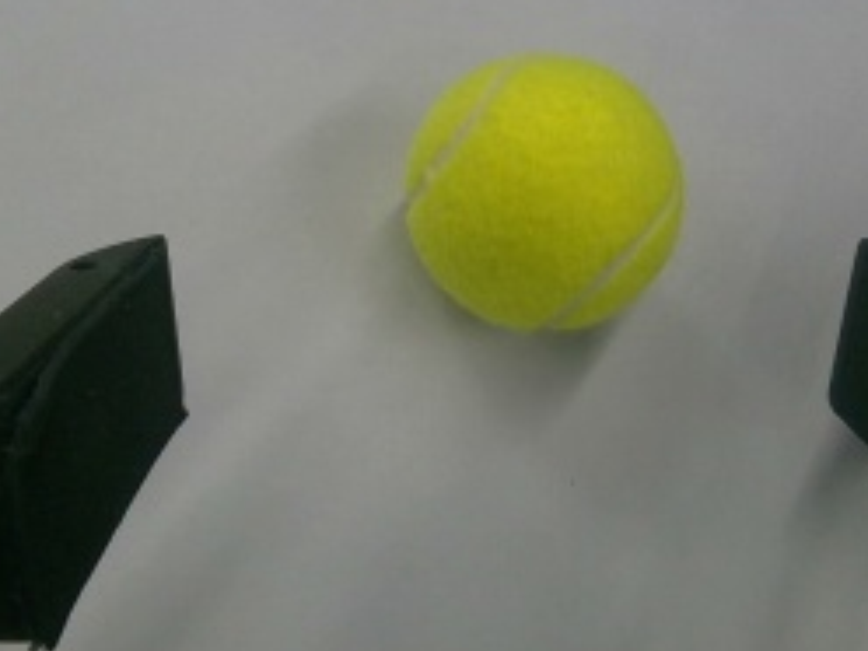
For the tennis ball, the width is 6.1 cm.
